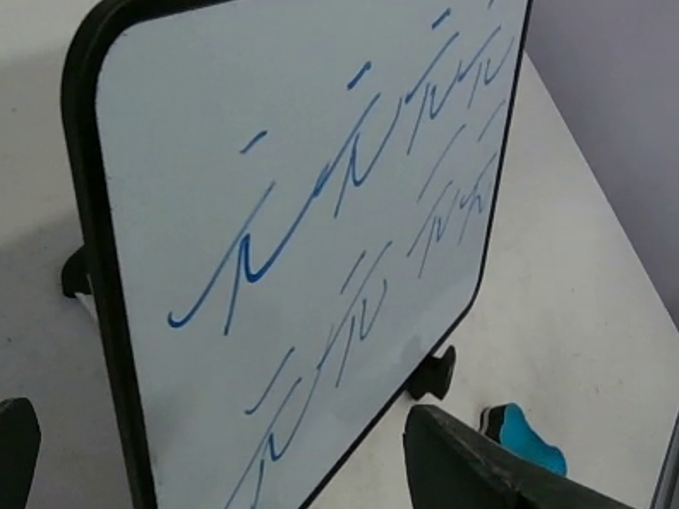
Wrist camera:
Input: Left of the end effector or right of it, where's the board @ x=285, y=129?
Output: right
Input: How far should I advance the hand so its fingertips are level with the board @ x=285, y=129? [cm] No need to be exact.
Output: roughly 8 cm
